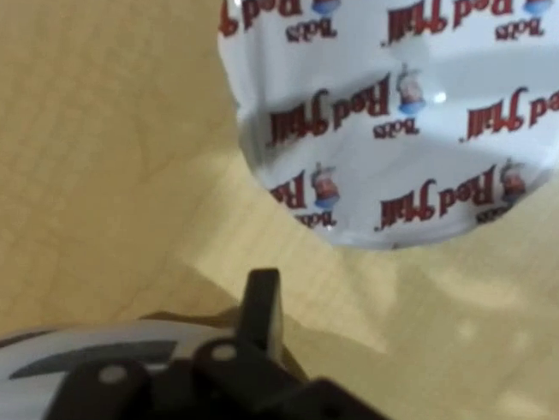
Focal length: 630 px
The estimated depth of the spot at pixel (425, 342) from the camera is 281 mm.
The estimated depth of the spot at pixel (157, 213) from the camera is 262 mm.
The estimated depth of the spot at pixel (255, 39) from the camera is 154 mm.
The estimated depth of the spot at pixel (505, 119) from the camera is 160 mm.
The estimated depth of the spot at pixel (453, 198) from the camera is 168 mm.
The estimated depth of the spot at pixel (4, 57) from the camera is 241 mm.
